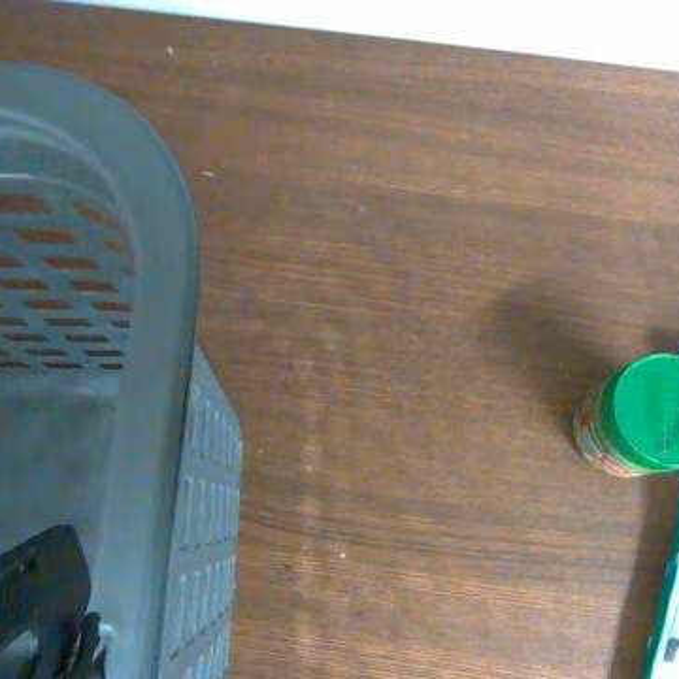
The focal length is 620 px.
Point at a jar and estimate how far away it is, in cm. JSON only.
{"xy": [651, 414], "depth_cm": 35.5}
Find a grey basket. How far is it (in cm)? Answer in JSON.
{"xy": [6, 402], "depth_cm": 41.5}
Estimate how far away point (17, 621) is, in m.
0.078
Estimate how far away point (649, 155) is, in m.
0.501
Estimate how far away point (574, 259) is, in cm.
47.3
